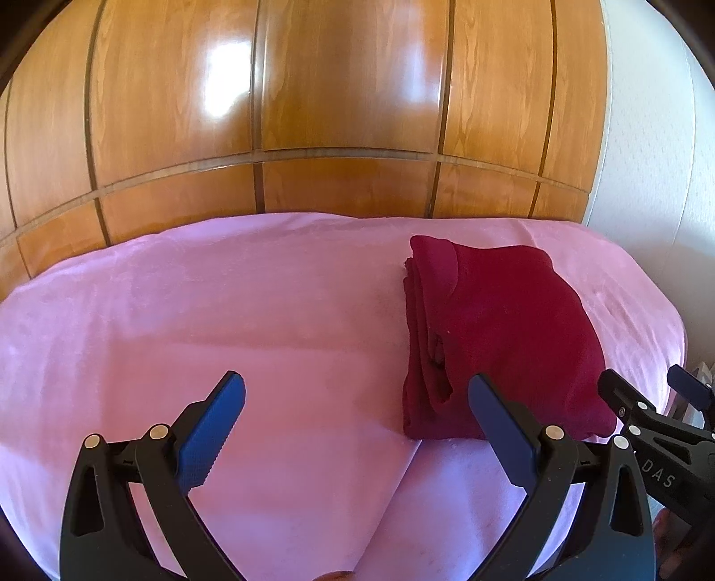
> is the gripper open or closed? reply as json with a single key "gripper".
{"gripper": "open"}
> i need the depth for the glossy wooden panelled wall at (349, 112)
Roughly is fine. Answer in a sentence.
The estimated depth of the glossy wooden panelled wall at (349, 112) from the camera is 44 cm.
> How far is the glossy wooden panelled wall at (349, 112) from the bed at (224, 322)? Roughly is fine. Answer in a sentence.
Measured point to point, the glossy wooden panelled wall at (349, 112) and the bed at (224, 322) are 44 cm apart.
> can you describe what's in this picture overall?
a robot gripper is reaching over a surface covered in pink fabric, with a folded dark red cloth item sitting on the right side. behind it there's a shiny brown wood panelled surface, with a pale textured wall to the right. part of another black arm or gripper pokes in at the right edge.
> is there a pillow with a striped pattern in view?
no, there's no striped pillow here.
